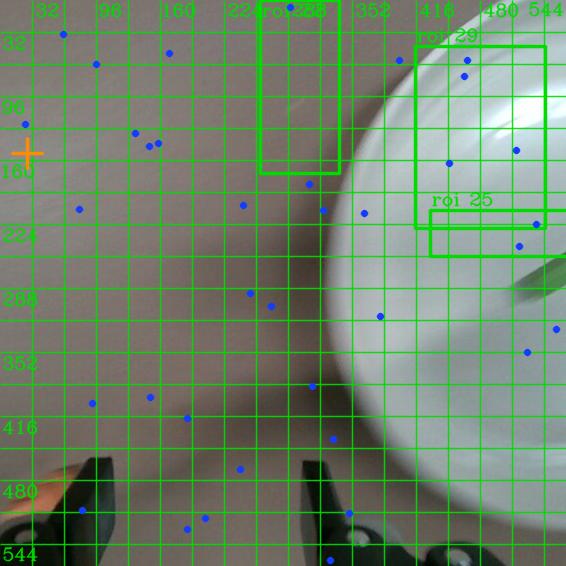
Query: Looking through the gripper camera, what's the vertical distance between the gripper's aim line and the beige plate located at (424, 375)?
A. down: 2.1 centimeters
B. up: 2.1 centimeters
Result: B.
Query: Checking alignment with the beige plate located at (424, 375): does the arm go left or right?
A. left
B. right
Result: B.
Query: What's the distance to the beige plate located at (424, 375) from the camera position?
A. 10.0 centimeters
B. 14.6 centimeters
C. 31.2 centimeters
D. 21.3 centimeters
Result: D.
